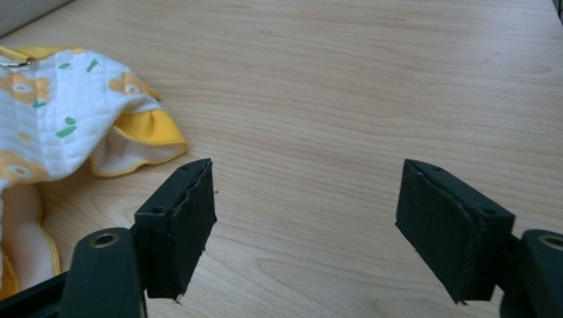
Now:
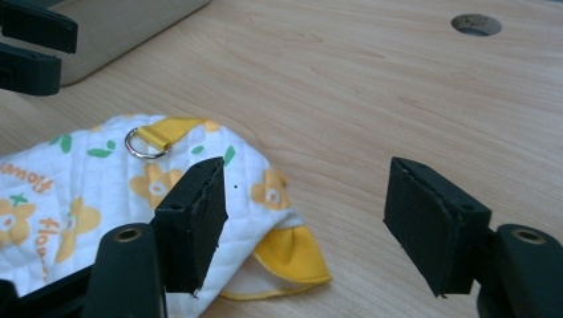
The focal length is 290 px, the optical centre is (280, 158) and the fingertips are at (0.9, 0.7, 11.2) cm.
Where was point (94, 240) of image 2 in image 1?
out of view
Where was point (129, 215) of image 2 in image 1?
out of view
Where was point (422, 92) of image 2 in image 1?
[278, 25]
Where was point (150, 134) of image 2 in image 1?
[11, 50]
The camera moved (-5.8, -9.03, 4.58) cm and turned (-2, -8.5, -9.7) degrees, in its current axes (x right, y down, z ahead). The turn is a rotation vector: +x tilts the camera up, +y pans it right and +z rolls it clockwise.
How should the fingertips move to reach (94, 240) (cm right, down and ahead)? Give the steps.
Match in image 1: out of view, so can't triangulate
Estimated depth ≈ 12.5 cm
Right of the camera = (x - centre x) · depth / focal length = (94 - 280) · 12.5 / 290 = -8.0 cm
Down from the camera = (y - centre y) · depth / focal length = (240 - 158) · 12.5 / 290 = 3.5 cm
From the fingertips = (right, down, depth) - fingertips = (-8.0, 3.5, 12.5) - (0.9, 0.7, 11.2) = (-8.9, 2.8, 1.3) cm
Would closing now pinch that exact spot? no
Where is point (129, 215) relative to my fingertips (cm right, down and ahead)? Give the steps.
Match in image 1: out of view, so can't triangulate
Estimated depth ≈ 13.5 cm
Right of the camera = (x - centre x) · depth / focal length = (129 - 280) · 13.5 / 290 = -7.0 cm
Down from the camera = (y - centre y) · depth / focal length = (215 - 158) · 13.5 / 290 = 2.7 cm
From the fingertips = (right, down, depth) - fingertips = (-7.0, 2.7, 13.5) - (0.9, 0.7, 11.2) = (-7.9, 2.0, 2.3) cm
Would closing now pinch that exact spot? no
